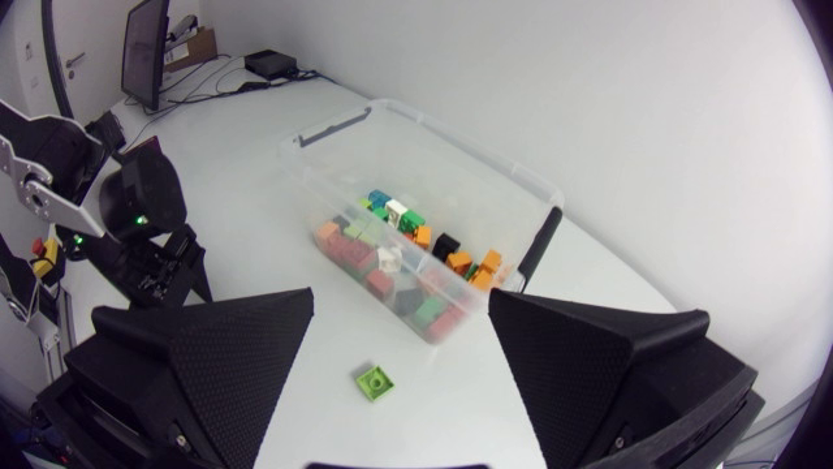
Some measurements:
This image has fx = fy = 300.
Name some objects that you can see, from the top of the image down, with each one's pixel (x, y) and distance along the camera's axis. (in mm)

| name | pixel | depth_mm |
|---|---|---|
| brown cardboard box | [202, 47] | 1473 |
| clear plastic storage box | [428, 219] | 446 |
| green toy block | [410, 219] | 443 |
| orange toy block | [326, 231] | 356 |
| orange toy block | [422, 236] | 418 |
| red toy block | [336, 244] | 358 |
| orange toy block | [491, 262] | 373 |
| orange toy block | [460, 263] | 396 |
| orange toy block | [482, 280] | 352 |
| red toy block | [379, 283] | 337 |
| green toy block | [434, 306] | 272 |
| red toy block | [440, 327] | 297 |
| green toy block | [374, 383] | 298 |

